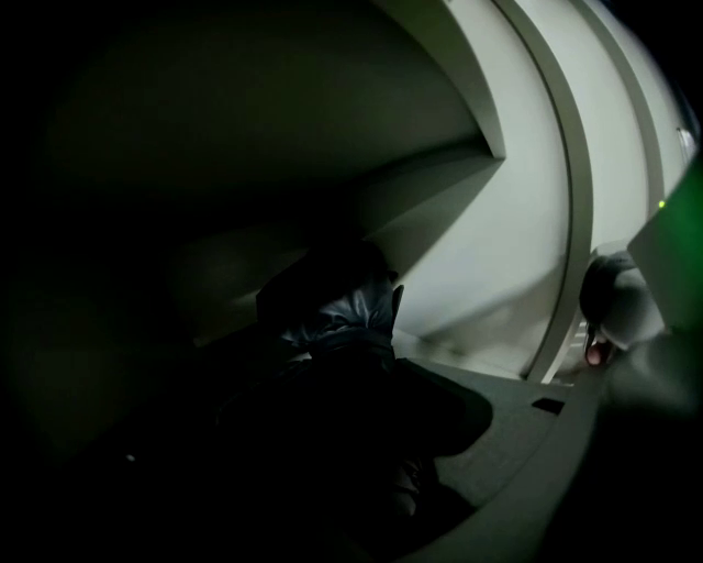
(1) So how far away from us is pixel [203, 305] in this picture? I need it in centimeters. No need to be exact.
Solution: Pixel [203, 305] sits about 24 cm away.
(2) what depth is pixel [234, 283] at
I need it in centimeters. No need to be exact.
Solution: 28 cm.
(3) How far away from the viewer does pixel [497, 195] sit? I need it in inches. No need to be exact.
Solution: Roughly 4 in from the viewpoint.
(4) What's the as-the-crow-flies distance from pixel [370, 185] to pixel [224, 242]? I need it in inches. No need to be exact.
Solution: The distance is about 11 in.
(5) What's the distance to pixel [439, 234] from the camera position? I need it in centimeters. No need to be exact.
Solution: Approximately 14 cm.
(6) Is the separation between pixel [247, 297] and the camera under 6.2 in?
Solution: no
